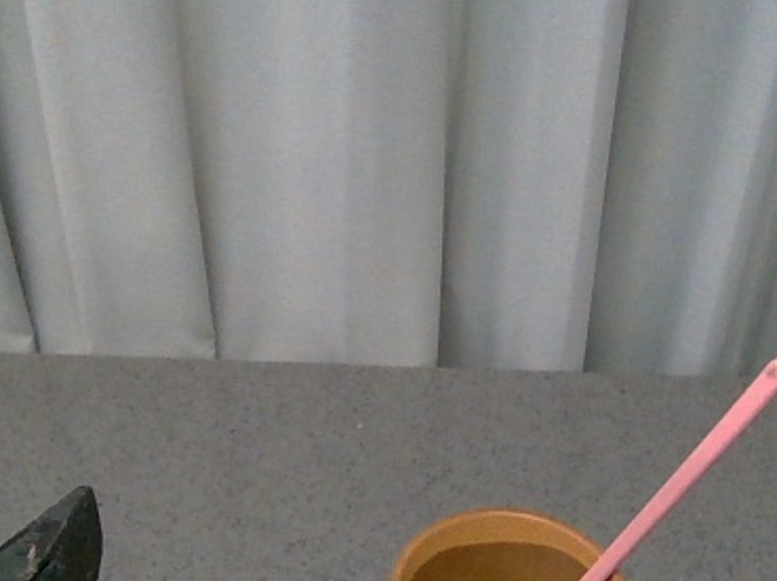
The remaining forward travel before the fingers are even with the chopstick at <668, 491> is 0.132 m.
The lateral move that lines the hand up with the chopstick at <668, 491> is 0.092 m right.
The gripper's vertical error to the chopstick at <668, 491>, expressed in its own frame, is 0.114 m down.
